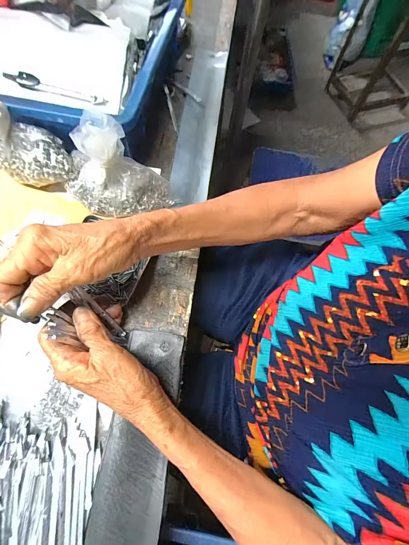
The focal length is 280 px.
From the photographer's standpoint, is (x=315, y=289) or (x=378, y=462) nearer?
(x=378, y=462)

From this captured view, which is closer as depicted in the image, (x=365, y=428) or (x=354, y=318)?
(x=365, y=428)

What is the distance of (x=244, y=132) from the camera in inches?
54.21

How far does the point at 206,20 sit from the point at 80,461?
701mm

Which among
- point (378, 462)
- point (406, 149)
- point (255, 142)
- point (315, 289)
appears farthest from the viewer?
point (255, 142)

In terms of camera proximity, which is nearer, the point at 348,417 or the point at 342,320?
the point at 348,417

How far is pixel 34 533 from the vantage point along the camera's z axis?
205 mm

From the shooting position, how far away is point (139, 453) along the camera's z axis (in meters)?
0.237

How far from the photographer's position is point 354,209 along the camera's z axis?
263 millimetres

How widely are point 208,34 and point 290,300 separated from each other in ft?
1.677

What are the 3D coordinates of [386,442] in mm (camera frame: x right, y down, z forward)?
(120, 114, 182)

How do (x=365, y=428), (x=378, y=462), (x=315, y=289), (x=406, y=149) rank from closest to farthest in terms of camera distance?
(x=378, y=462) → (x=365, y=428) → (x=406, y=149) → (x=315, y=289)

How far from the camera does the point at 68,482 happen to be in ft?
0.739

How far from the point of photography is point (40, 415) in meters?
0.255

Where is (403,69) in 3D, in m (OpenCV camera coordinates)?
(0.920, -0.930, 1.420)

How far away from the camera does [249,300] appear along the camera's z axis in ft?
1.291

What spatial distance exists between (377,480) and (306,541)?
0.080 meters

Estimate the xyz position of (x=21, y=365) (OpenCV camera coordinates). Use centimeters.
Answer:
(-19.1, 9.7, 27.5)

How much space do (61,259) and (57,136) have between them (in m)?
0.224

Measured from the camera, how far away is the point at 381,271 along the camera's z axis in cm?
23.2

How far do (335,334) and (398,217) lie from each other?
103 mm

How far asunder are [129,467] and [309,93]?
175.2cm

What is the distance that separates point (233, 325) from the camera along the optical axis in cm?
40.0
